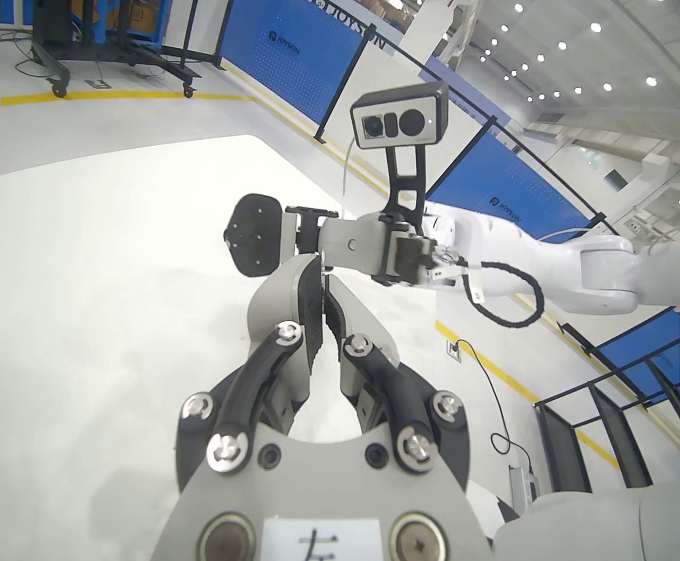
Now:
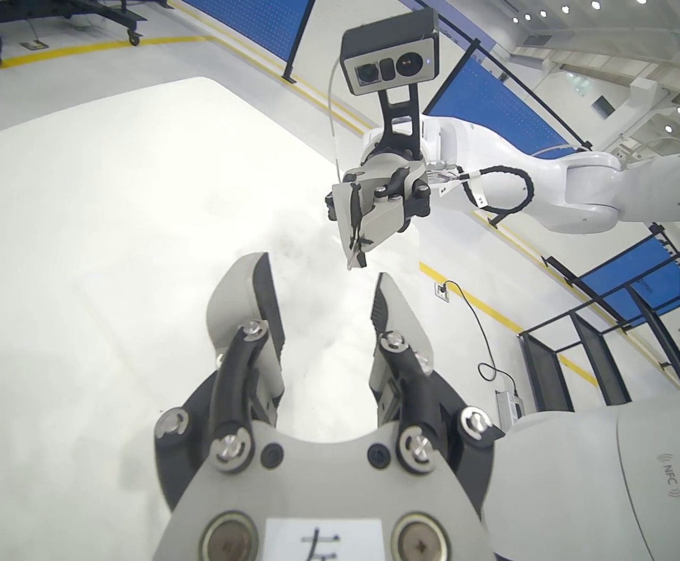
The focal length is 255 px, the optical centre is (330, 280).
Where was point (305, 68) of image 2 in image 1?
[336, 132]
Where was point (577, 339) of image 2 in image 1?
[596, 413]
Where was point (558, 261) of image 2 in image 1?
[574, 328]
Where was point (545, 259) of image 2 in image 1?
[561, 325]
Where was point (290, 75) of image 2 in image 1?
[321, 136]
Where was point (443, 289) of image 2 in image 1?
[455, 347]
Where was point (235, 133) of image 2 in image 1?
[274, 185]
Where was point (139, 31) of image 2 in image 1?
[193, 86]
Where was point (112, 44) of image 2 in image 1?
[169, 94]
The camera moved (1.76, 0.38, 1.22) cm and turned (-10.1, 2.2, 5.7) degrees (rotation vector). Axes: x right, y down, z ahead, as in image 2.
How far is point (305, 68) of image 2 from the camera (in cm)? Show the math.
Match in image 1: (336, 132)
Lens distortion: too large to triangulate
Depth by eye ≈ 251.2 cm
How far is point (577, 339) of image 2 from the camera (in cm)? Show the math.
Match in image 1: (596, 413)
Lens distortion: too large to triangulate
Depth by eye ≈ 246.5 cm
